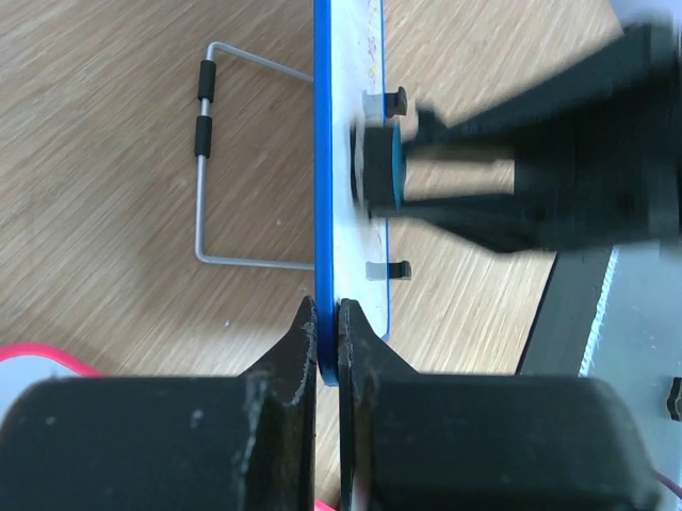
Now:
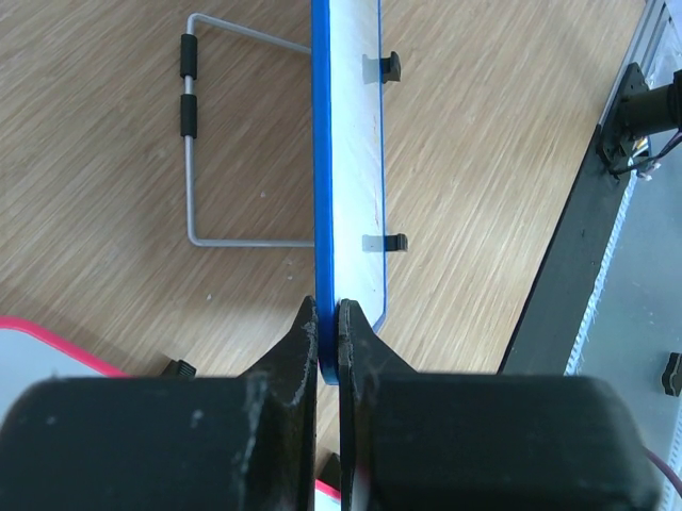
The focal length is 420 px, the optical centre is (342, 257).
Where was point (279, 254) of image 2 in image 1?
[295, 281]
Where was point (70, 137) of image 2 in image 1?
[97, 167]
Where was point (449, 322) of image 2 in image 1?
[458, 347]
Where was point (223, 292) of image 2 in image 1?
[240, 318]
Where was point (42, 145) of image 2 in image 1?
[70, 174]
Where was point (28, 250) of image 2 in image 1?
[53, 277]
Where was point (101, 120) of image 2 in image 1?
[126, 151]
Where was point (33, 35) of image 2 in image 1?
[66, 72]
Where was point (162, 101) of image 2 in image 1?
[184, 133]
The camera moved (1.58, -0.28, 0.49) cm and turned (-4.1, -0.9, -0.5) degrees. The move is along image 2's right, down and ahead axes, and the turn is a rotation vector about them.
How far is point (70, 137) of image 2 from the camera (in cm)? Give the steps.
Match in image 1: (97, 167)
Lens distortion: small
Without the rotation = (97, 167) rotated by (4.1, 0.9, 0.5) degrees = (102, 134)
Parallax in x = 102 − 70 = 32 px
Pixels from centre = 102 − 342 = -240 px
Depth = (focal length × move right − pixels from centre × move ahead) / parallax = (420 × 1.58 − (-240) × 0.49) / 32 = (663.6 − (-117.6)) / 32 = 781.2 / 32 = 24.4 cm
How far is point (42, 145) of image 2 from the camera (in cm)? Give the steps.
Match in image 1: (70, 174)
Lens distortion: small
Without the rotation = (70, 174) rotated by (4.1, 0.9, 0.5) degrees = (76, 141)
Parallax in x = 76 − 42 = 34 px
Pixels from centre = 76 − 342 = -266 px
Depth = (focal length × move right − pixels from centre × move ahead) / parallax = (420 × 1.58 − (-266) × 0.49) / 34 = (663.6 − (-130.34)) / 34 = 793.94 / 34 = 23.4 cm
